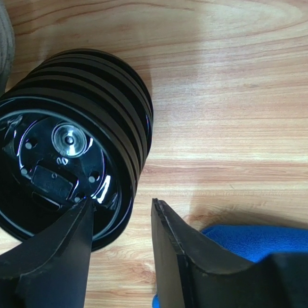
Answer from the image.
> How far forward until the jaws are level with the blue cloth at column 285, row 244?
3.0 centimetres
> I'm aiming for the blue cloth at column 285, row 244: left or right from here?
right
